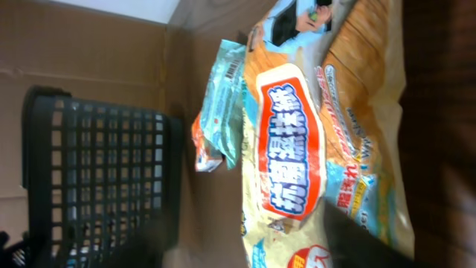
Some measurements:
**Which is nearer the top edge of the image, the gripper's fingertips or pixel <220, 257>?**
the gripper's fingertips

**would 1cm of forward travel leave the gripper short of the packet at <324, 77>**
yes

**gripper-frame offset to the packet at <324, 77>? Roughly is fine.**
right: 4cm, then up: 5cm, then forward: 3cm

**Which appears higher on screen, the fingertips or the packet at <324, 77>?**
the packet at <324, 77>

